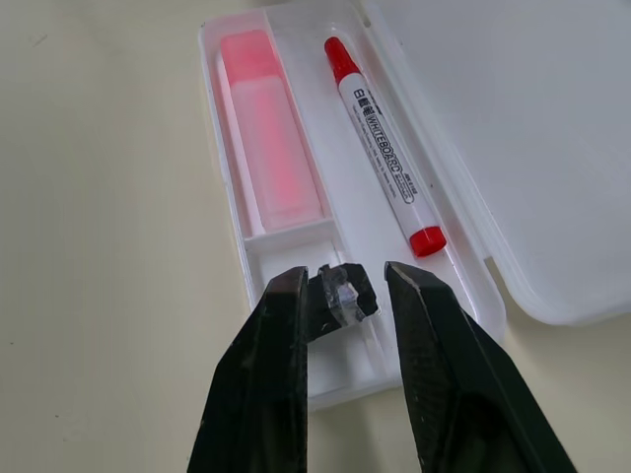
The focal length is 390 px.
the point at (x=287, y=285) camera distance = 9 cm
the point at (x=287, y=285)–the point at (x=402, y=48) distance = 15 cm
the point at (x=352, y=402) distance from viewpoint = 14 cm
